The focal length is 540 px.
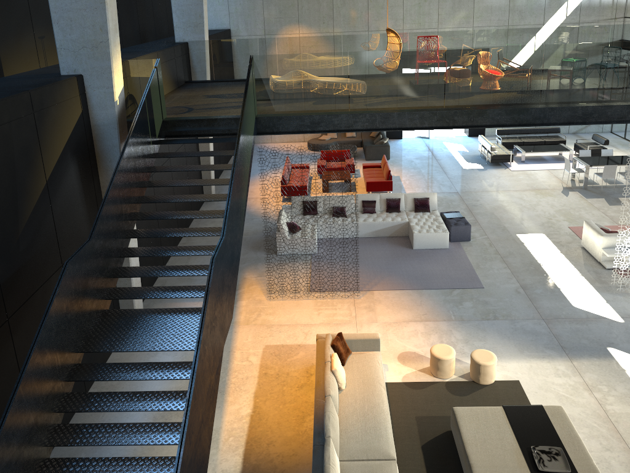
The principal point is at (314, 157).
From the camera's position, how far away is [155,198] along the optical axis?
8788 mm

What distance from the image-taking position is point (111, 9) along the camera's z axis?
28.3ft

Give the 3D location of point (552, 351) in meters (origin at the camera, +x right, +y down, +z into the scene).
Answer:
(4.02, 3.29, 9.14)

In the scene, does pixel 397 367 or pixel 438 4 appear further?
pixel 438 4

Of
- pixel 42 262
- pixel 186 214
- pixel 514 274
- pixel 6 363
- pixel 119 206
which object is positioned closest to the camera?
pixel 6 363

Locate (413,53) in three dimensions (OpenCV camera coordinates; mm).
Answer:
(4432, -4677, 24382)

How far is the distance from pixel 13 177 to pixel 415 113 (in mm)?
6570

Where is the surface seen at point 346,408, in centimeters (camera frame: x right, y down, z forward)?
(43, 350, 754)

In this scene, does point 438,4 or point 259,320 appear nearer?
point 259,320

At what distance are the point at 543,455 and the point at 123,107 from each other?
8000 millimetres

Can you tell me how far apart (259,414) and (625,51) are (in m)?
18.8

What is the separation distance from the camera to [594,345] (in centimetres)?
927

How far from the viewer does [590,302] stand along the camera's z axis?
10.5 meters

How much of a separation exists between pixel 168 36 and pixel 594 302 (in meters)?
14.4

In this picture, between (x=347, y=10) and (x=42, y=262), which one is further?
(x=347, y=10)

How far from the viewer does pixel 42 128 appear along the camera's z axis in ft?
24.6

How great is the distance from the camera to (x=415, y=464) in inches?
277

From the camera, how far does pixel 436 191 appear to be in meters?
16.8

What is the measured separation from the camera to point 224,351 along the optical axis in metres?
9.51

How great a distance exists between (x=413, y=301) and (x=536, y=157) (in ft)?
37.0

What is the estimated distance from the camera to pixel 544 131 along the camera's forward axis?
823 inches

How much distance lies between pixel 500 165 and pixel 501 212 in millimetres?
4399

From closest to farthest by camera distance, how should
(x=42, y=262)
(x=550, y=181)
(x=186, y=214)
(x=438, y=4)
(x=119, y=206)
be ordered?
(x=42, y=262)
(x=119, y=206)
(x=186, y=214)
(x=550, y=181)
(x=438, y=4)
